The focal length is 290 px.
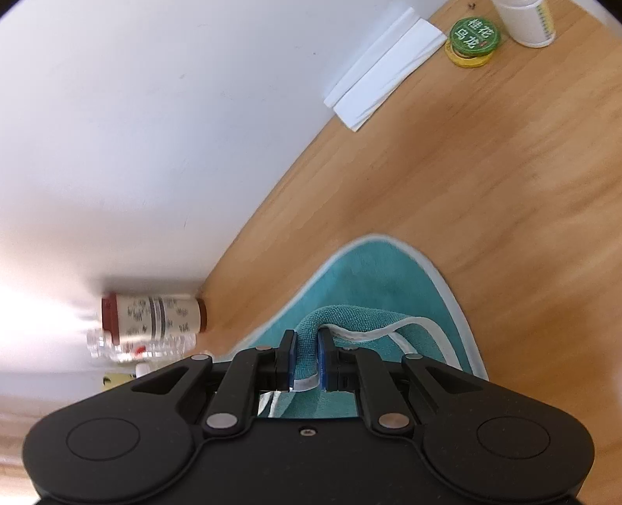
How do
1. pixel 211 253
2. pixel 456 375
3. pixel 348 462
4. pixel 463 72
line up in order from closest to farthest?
pixel 348 462, pixel 456 375, pixel 463 72, pixel 211 253

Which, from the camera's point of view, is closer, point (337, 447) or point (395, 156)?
point (337, 447)

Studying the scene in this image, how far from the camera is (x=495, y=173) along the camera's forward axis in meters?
0.138

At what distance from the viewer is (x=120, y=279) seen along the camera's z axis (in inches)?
14.06

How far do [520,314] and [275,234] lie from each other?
9.20 inches

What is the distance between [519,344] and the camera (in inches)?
4.86

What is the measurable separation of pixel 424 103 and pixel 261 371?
0.190 metres

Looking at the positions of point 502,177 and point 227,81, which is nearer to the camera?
point 502,177

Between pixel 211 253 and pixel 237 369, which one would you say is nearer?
pixel 237 369

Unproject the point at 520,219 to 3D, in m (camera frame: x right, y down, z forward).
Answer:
(0.112, -0.020, 0.127)

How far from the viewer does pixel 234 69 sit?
169mm

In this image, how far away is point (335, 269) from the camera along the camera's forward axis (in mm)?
226

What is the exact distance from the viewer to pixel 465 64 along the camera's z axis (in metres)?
0.144

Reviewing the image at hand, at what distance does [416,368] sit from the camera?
79 millimetres

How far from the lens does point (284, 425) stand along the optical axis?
0.055 meters

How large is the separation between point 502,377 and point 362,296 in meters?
0.114

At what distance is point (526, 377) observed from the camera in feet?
0.385

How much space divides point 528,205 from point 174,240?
0.346 meters

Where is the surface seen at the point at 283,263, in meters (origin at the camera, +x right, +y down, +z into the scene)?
(-0.027, 0.010, 0.283)

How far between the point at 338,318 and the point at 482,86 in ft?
0.555

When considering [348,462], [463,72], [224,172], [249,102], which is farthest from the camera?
[224,172]

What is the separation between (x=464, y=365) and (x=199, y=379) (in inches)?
5.63

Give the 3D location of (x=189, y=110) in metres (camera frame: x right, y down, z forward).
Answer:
(-0.090, -0.107, 0.186)
